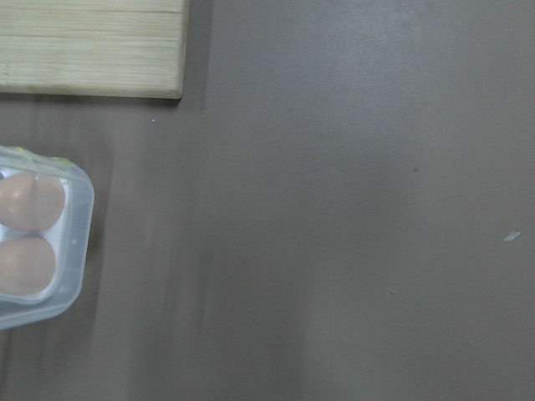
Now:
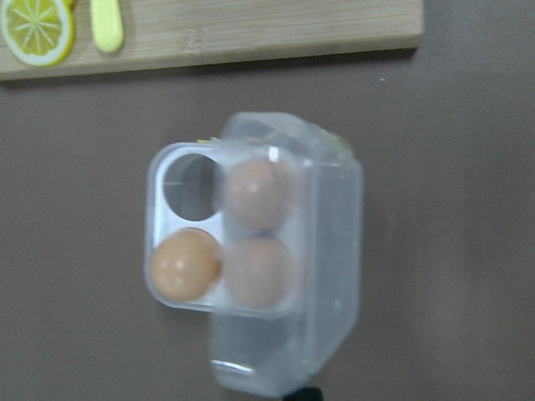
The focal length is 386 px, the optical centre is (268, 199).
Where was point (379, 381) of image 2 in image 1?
[130, 361]
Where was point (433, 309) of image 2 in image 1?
[175, 303]
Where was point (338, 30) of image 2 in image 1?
[115, 79]
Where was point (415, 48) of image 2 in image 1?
[179, 99]
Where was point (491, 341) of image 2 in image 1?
[214, 328]
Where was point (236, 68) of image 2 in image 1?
[41, 98]
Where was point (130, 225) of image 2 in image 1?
out of view
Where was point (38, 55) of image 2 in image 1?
out of view
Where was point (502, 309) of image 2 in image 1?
[224, 303]
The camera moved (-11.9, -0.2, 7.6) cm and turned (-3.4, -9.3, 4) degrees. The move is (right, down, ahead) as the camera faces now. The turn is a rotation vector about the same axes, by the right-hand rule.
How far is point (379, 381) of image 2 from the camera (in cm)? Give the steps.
Same point in image 1: (130, 361)
Lens distortion: small
Without the rotation = (130, 361) rotated by (3.4, 9.3, -4) degrees = (210, 335)
Parallax in x = 210 - 379 = -169 px
Pixels from centre = 210 - 268 = -58 px
Depth = (focal length * move right - pixels from centre * move ahead) / parallax = (386 * (-11.9) - (-58) * 7.6) / (-169) = (-4593.4 - (-440.8)) / (-169) = -4152.6 / (-169) = 24.6 cm
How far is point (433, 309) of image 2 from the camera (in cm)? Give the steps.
Same point in image 1: (175, 303)
Lens distortion: small
Without the rotation = (175, 303) rotated by (3.4, 9.3, -4) degrees = (246, 280)
Parallax in x = 246 - 433 = -187 px
Pixels from centre = 246 - 268 = -22 px
Depth = (focal length * move right - pixels from centre * move ahead) / parallax = (386 * (-11.9) - (-22) * 7.6) / (-187) = (-4593.4 - (-167.2)) / (-187) = -4426.2 / (-187) = 23.7 cm
